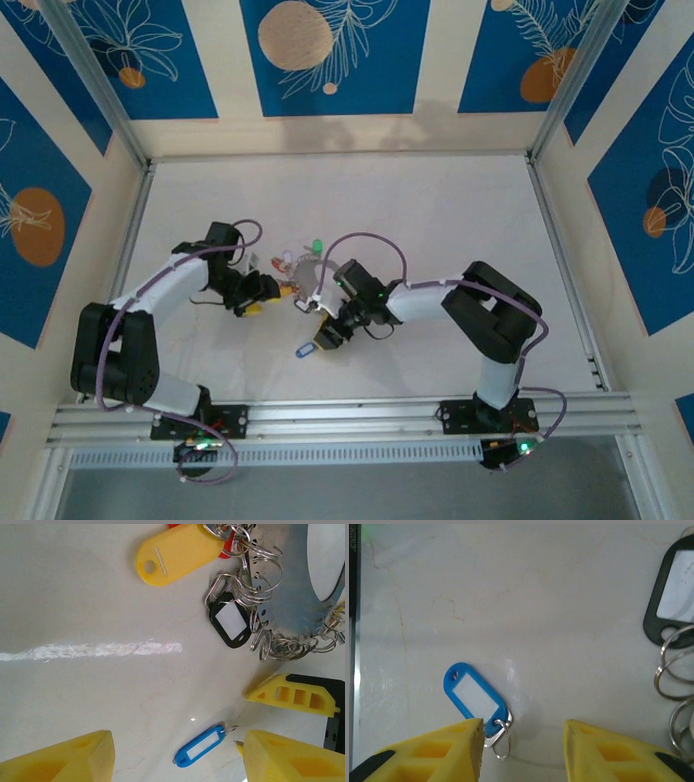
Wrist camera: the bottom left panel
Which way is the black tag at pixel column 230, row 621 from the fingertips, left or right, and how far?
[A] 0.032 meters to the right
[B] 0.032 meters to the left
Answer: A
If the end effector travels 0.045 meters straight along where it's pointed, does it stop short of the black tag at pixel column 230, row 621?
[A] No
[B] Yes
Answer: B
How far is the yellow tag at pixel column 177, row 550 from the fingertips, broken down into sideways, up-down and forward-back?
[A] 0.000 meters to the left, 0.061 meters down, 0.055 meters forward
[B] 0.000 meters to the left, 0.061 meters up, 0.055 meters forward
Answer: B
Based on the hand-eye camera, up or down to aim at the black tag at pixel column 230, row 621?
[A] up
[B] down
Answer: A
